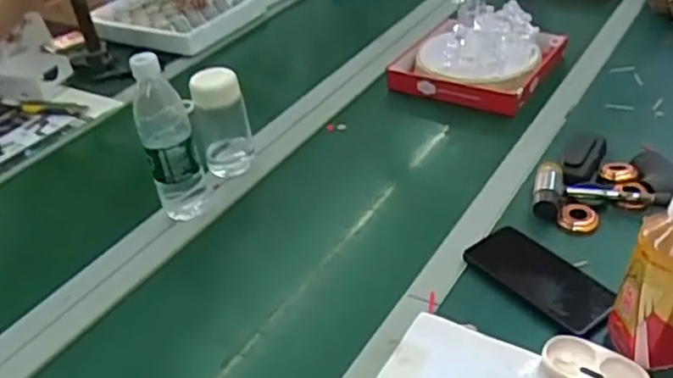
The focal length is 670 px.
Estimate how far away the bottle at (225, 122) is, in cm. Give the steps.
Opposite edges: (211, 67), (234, 177)
Real span across the view ≈ 16.5 cm
Span in the image = √((234 - 211)² + (177 - 67)²) = 112 px
Distance from the camera = focal length × real span / span in the image = 670 × 16.5 / 112 = 98.7 cm
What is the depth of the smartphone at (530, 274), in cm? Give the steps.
Opposite edges: (482, 238), (602, 320)
Real span across the view ≈ 16.1 cm
Span in the image = √((602 - 482)² + (320 - 238)²) = 145 px
Distance from the camera = focal length × real span / span in the image = 670 × 16.1 / 145 = 74.4 cm
